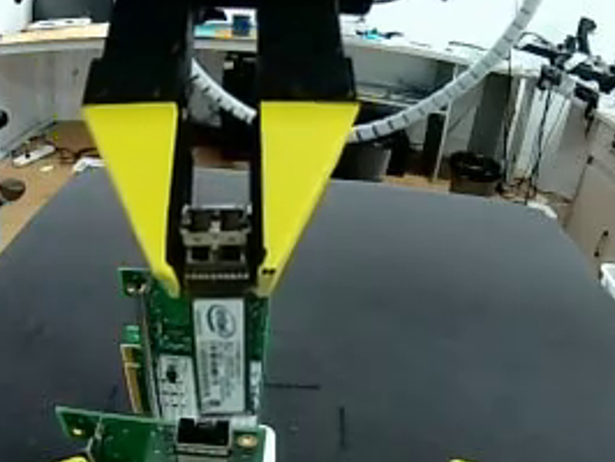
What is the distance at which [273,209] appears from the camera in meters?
0.129

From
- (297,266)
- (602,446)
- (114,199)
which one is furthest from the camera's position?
(114,199)

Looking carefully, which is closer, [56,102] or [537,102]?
[537,102]

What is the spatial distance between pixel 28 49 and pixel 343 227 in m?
2.387

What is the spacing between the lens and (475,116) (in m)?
2.772

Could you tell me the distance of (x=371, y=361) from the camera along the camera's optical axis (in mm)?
372

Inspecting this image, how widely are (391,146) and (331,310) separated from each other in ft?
7.690

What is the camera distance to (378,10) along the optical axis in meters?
2.635

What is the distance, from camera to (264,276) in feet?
0.412

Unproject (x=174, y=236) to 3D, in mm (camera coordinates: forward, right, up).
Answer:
(128, -36, -1)

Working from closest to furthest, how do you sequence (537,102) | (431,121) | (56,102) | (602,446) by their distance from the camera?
(602,446) < (537,102) < (431,121) < (56,102)

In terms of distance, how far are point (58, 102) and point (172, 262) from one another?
3.446 metres

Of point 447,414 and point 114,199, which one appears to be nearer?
point 447,414

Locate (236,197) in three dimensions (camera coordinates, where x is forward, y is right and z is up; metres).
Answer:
(0.591, -0.085, 0.042)

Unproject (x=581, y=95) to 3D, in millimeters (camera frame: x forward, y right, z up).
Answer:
(1880, 1228, 634)

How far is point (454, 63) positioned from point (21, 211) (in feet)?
7.583

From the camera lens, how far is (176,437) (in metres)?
0.128

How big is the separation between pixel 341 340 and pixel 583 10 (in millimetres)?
3030

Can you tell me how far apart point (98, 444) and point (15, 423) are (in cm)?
20.4

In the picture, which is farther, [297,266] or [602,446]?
[297,266]

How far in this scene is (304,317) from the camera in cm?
40.9

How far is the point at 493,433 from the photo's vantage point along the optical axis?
0.318 m

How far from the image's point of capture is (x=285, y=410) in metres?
0.320
